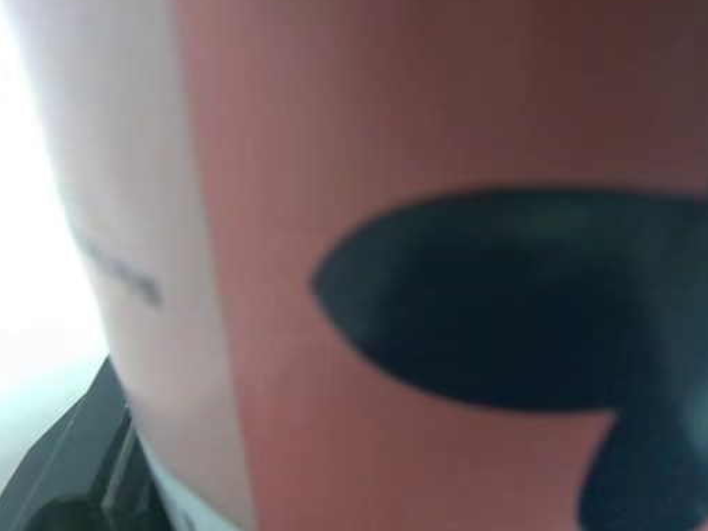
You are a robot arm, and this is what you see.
Question: Camera-to-point at (170,337) range? Roughly is fine. Don't use digits.
Answer: Seven centimetres.

Question: what depth is the point at (344,202) at
Roughly is fine. Don't use digits.
Answer: Six centimetres.

Question: I'd like the distance from the camera to the point at (686,367). Roughly is fine. Don't use digits.
Answer: Six centimetres.

Question: How far into the scene is the point at (68,461), counting from the camera? Roughly is fine. Don't use digits.
Answer: Six centimetres.

Question: What distance is the point at (606,410) from the camera at? Roughly is fine. Don't use digits.
Answer: Six centimetres.

Question: What is the depth value of the point at (485,427)? Roughly is fine. Don't use digits.
Answer: Six centimetres.

Question: What's the camera depth reading for the point at (170,191)? Roughly is fine. Don't use digits.
Answer: Six centimetres.

